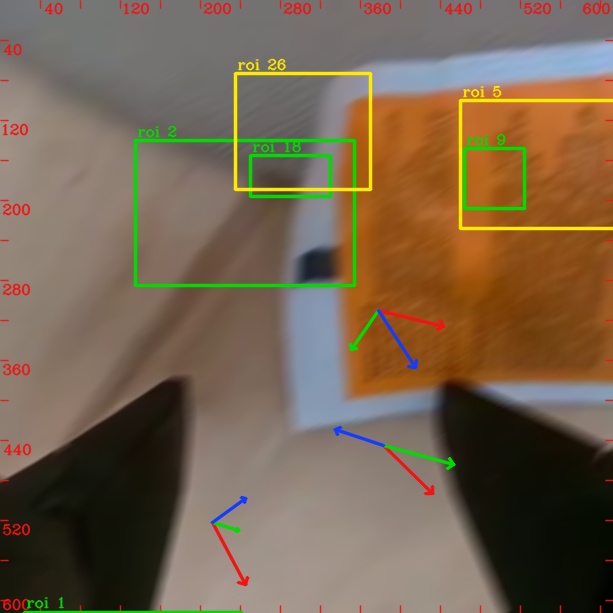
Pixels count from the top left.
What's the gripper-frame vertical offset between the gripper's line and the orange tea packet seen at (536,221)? A correction of 0.038 metres up.
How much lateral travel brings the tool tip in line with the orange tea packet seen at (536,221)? Probably 0.036 metres to the right.
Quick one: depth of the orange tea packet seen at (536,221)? 0.094 metres from the camera.
